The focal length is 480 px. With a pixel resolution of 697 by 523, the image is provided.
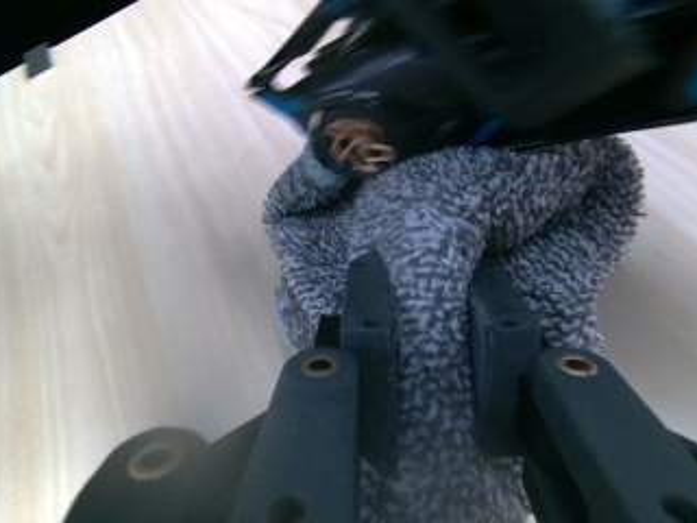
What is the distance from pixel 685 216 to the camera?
0.516 feet

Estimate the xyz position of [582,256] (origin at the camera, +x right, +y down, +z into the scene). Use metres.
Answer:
(0.048, -0.001, 0.093)

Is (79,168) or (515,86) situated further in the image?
(79,168)

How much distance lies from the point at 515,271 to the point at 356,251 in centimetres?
3.2

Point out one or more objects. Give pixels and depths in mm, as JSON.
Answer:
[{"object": "car", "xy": [571, 66], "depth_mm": 65}, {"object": "grey fuzzy cloth", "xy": [462, 251], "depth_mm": 84}]

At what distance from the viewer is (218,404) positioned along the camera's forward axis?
177 mm

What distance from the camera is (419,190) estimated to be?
0.088 metres

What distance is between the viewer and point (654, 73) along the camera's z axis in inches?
2.59

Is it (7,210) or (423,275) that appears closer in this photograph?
(423,275)

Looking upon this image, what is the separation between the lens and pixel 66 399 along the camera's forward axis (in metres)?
0.201

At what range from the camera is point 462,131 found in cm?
9.0

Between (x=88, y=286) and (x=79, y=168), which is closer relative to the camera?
(x=88, y=286)

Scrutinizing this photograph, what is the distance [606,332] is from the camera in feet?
0.479

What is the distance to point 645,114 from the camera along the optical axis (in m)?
0.072

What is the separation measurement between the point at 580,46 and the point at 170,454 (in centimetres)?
7.5

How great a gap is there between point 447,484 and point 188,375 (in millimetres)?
141

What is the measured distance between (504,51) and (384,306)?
0.141 ft

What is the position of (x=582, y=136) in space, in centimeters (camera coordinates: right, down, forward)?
(4.1, -2.2, 8.0)
